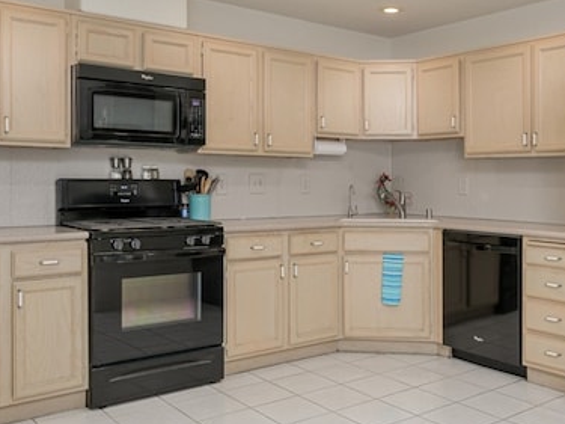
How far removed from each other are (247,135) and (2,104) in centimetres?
153

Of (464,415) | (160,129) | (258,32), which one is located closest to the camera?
(464,415)

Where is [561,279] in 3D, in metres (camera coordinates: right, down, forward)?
(1.64, 0.40, 3.62)

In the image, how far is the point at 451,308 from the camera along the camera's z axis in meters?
4.36

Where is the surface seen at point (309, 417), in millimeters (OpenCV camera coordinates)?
(149, 1079, 3408)

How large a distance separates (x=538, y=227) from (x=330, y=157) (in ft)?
6.11

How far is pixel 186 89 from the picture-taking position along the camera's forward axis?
13.4 feet

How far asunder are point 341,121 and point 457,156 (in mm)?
998

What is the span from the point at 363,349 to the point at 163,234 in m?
1.77

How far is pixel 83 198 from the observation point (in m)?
4.06

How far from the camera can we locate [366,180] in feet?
18.2

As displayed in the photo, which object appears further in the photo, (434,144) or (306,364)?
(434,144)

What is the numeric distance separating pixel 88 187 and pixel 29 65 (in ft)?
2.65

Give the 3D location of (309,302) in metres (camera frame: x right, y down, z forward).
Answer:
(0.19, 0.63, 4.46)

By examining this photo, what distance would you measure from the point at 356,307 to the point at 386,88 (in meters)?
1.73

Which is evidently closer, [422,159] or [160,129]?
[160,129]

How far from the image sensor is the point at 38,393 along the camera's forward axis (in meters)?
3.49

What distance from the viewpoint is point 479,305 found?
13.6ft

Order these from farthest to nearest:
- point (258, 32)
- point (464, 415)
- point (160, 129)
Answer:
point (258, 32)
point (160, 129)
point (464, 415)

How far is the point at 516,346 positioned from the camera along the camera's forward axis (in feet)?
12.9

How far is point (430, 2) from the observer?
4454 mm

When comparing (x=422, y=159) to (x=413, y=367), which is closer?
(x=413, y=367)

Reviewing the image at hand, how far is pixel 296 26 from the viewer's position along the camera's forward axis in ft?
16.7
